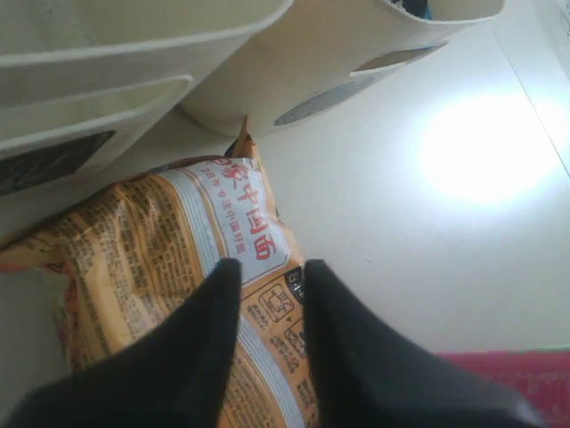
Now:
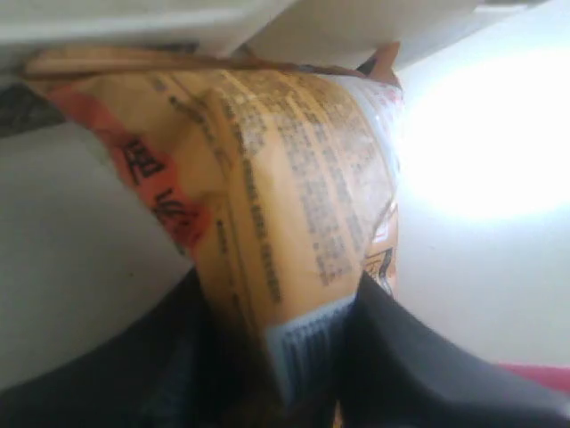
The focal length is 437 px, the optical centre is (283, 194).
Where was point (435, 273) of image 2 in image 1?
[376, 283]
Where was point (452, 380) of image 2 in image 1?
on the gripper
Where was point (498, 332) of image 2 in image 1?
[441, 332]
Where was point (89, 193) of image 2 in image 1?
hidden
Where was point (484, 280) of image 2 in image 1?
[426, 286]
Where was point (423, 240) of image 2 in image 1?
[363, 254]
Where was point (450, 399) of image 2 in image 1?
on the gripper
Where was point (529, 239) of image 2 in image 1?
[470, 246]
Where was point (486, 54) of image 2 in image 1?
[421, 82]
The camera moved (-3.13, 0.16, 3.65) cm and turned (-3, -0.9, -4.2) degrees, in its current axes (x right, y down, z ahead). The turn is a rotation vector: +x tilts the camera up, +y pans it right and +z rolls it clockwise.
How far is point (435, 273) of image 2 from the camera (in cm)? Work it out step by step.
In image 1: (376, 283)
Lens distortion: small
Corrected for the turn = (376, 283) rotated by (3, 0.9, 4.2) degrees = (376, 266)
Parallax in x = 376 − 435 = -59 px
Pixels from centre = 376 − 283 = 93 px
Depth = (focal length × move right − pixels from centre × move ahead) ÷ parallax = (437 × (-3.13) − 93 × 3.65) ÷ (-59) = (-1367.81 − 339.45) ÷ (-59) = -1707.26 ÷ (-59) = 28.9 cm
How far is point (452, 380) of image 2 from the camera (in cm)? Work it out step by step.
In image 1: it moves with the camera, so can't triangulate
Depth by eye ≈ 6.3 cm
